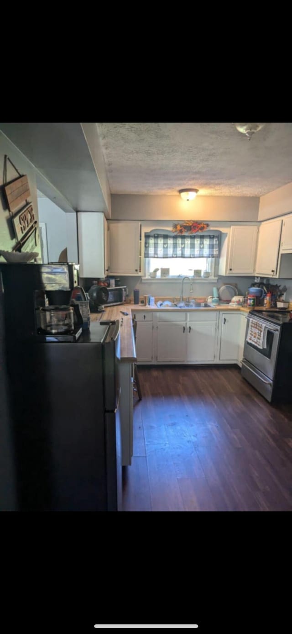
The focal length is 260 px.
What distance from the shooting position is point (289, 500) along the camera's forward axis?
1642 mm

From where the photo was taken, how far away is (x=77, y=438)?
1.23 meters

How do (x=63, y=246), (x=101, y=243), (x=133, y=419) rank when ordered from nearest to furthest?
(x=133, y=419), (x=101, y=243), (x=63, y=246)

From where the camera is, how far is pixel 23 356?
1139 mm

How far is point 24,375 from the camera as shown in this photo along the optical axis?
1.16 meters

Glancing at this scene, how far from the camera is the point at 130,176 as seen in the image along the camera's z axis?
287 centimetres

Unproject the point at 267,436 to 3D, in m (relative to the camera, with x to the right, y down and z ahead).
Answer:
(1.08, 1.06, 2.29)

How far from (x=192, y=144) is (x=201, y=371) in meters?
2.69

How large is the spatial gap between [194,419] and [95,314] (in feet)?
5.28

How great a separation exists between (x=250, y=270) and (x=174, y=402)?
235cm

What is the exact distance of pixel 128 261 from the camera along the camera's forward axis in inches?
146

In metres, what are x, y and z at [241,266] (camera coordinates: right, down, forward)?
(1.44, -0.77, 3.89)

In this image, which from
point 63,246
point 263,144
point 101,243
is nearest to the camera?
point 263,144

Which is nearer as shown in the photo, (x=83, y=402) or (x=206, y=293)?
(x=83, y=402)

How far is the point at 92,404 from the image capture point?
4.00 ft

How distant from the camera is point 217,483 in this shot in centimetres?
177

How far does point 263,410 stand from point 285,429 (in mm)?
319

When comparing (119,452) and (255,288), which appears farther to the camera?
(255,288)

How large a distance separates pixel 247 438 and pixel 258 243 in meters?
2.78

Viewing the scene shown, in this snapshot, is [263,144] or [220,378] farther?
[220,378]

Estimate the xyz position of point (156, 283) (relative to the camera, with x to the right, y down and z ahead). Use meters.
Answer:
(0.17, -0.53, 4.13)

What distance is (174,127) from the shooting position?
1.73 m

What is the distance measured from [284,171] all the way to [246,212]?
1057mm
